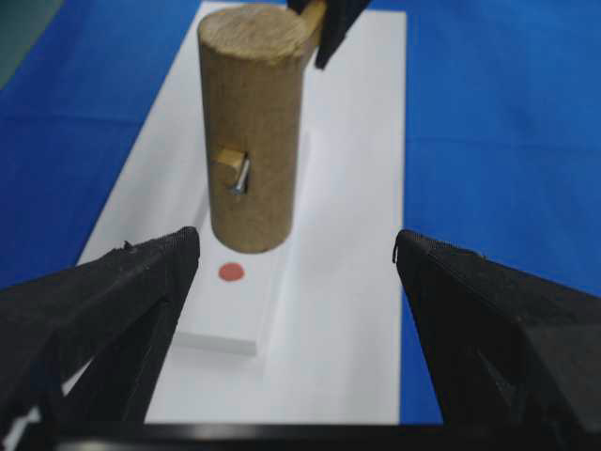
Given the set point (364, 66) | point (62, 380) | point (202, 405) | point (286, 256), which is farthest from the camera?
point (364, 66)

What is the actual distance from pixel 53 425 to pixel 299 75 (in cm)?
16.0

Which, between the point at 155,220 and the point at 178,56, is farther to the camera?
the point at 178,56

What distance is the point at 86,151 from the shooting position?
0.498 m

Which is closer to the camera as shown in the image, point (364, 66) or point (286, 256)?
point (286, 256)

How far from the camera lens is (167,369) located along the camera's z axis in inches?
14.17

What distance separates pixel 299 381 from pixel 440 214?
0.173m

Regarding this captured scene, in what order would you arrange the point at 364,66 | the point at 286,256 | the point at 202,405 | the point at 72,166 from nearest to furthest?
the point at 202,405 < the point at 286,256 < the point at 72,166 < the point at 364,66

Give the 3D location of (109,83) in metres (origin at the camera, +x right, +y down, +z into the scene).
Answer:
(-0.172, -0.132, 0.564)

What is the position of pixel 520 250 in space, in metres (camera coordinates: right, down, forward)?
(0.163, 0.019, 0.423)

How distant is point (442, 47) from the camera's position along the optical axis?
23.53 inches

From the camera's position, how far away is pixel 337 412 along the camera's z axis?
0.341m

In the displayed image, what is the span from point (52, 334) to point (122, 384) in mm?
41

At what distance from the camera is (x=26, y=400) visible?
8.9 cm

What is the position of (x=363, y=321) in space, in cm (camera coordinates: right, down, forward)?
(4.6, 6.3, 38.0)

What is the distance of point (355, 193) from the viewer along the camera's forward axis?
1.501ft

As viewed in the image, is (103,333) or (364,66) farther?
(364,66)

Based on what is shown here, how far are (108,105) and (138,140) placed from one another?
0.213 ft

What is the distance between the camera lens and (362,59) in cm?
57.9

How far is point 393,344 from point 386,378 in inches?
0.94

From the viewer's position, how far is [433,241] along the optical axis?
5.81 inches

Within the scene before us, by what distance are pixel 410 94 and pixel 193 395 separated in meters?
0.338

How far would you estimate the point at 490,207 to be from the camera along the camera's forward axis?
451 millimetres
